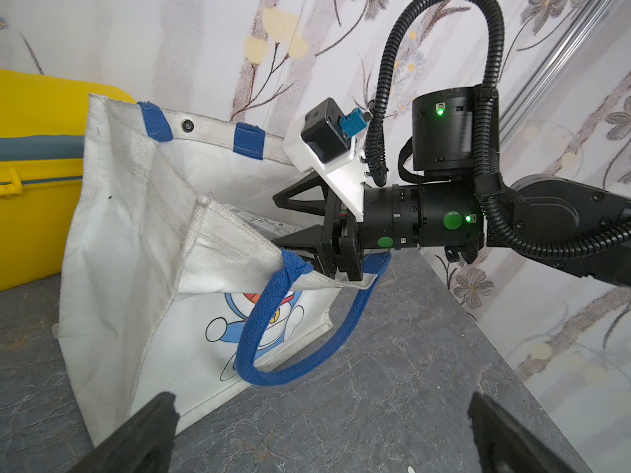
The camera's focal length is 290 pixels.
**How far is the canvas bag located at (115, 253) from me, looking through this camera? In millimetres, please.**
Depth: 236 mm.

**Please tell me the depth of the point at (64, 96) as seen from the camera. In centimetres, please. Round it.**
The camera is 32 cm from the point at (64, 96).

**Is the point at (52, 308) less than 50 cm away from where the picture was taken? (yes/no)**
Yes.

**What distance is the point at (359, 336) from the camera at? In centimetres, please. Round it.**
Around 48 cm.

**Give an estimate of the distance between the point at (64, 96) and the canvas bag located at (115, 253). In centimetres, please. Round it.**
It's about 21 cm.

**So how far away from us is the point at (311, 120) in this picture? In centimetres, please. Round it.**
Somewhere near 20 cm.

